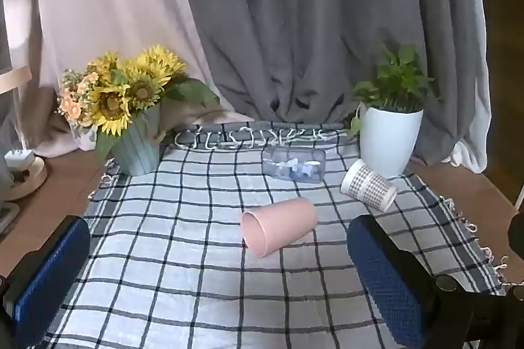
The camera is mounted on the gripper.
Reading the picture like a line of English text, which of the white patterned cup at x=368, y=185 or the pink cup at x=279, y=225 would you reach last? Answer: The white patterned cup
Would someone who claims the sunflower vase lies left of the image centre be mistaken? Answer: No
Suppose the camera were aimed squarely at the pink cup at x=279, y=225. Which way, right or left, should it pan to center the sunflower vase? Answer: Left
